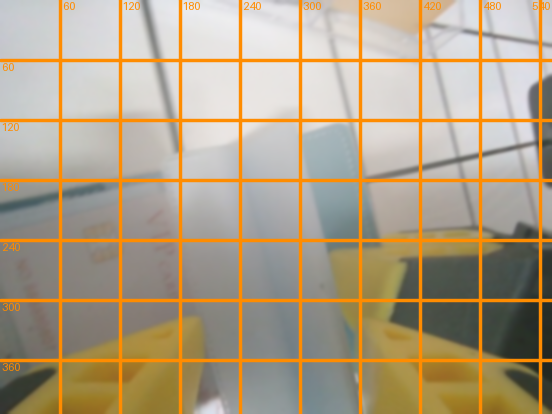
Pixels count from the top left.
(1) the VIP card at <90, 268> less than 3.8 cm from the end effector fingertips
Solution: no
